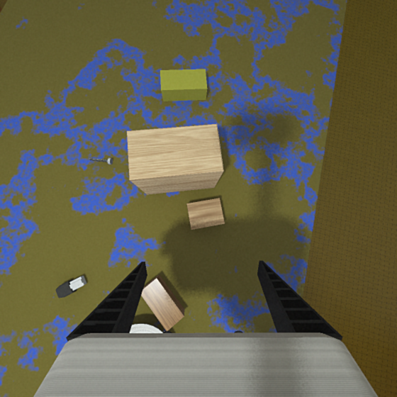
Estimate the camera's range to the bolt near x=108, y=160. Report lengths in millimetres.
266 millimetres
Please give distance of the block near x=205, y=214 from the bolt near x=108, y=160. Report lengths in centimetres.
16.1 centimetres
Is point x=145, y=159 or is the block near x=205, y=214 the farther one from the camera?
the block near x=205, y=214
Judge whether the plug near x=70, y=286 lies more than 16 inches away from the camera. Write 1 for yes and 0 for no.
0
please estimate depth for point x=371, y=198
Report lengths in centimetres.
94.5 centimetres
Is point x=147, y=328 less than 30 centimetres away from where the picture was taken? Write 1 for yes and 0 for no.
1
